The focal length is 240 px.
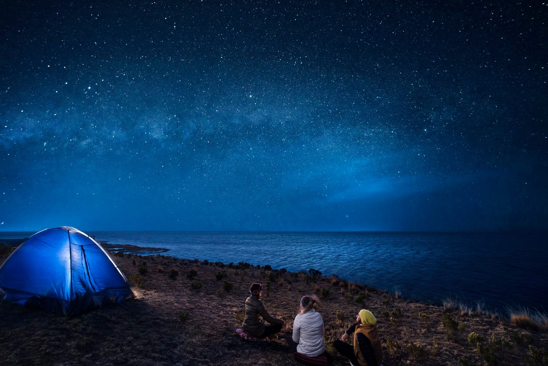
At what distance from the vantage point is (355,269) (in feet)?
101

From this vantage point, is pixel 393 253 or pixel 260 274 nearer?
pixel 260 274

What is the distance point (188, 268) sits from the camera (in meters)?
21.8

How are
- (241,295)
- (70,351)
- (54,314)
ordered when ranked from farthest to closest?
(241,295), (54,314), (70,351)

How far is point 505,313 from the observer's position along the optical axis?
14792 millimetres

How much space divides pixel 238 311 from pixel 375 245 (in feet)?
255

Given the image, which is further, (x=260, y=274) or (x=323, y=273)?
(x=323, y=273)

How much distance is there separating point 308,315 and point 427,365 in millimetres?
3830

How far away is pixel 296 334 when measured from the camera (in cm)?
621

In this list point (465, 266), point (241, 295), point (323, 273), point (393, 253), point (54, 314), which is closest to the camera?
point (54, 314)

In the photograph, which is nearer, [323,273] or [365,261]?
[323,273]

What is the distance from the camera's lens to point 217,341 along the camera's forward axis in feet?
23.1

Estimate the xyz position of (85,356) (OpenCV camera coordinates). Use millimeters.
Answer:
(-4697, 4375, 5492)

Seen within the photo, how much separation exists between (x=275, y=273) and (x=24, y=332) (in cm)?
1839

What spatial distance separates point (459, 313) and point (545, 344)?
3.93 m

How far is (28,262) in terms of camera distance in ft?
26.5

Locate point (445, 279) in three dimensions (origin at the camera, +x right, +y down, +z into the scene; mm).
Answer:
(17950, 10426, 25398)

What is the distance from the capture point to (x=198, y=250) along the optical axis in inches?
2189

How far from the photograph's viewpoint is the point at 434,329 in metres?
9.38

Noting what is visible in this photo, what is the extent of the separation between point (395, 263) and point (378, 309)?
2865 centimetres

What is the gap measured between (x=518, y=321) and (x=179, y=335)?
13.7 metres

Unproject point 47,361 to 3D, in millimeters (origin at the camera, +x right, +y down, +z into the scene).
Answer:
(-5289, 4212, 5095)

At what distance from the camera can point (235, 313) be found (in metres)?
9.86
